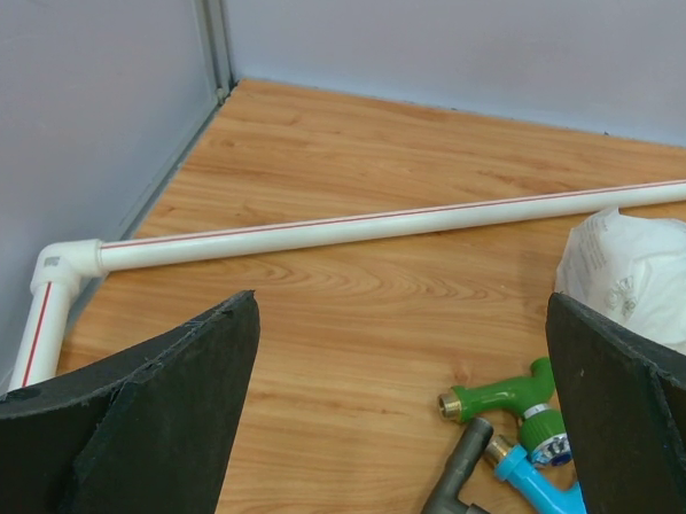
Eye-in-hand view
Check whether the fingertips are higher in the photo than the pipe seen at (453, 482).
yes
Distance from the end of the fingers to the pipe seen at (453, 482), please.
235 millimeters
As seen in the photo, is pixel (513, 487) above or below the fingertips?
below
